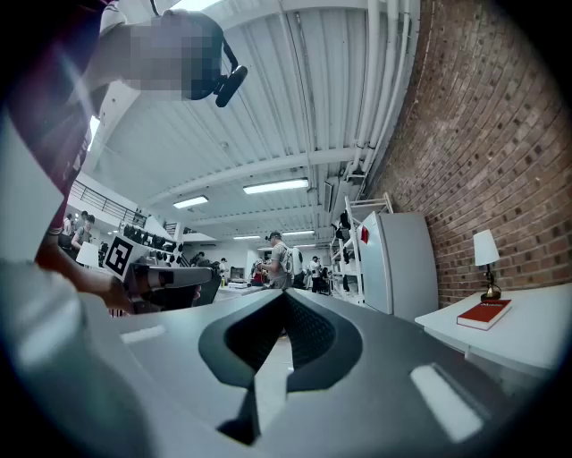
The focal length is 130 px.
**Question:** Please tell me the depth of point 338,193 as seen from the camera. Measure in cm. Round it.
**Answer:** 259 cm, roughly.

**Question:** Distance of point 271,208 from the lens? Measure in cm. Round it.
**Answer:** Estimated at 393 cm.

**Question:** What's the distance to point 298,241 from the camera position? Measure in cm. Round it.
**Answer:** Roughly 462 cm from the viewpoint.

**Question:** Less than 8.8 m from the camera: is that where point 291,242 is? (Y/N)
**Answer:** Y.

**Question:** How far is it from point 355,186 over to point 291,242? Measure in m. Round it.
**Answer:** Just about 2.91 m.

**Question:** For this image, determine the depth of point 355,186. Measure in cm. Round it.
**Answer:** Roughly 232 cm.

